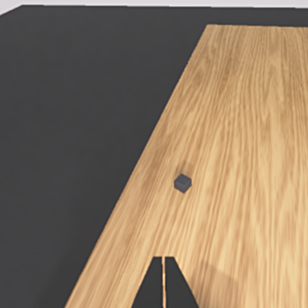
How far forward must the end effector still travel before its fingertips come level with the block? Roughly is fine.
Answer:
About 20 cm along the axis.
Is the block to the gripper's left or to its right?
Answer:
For the block, it's right.
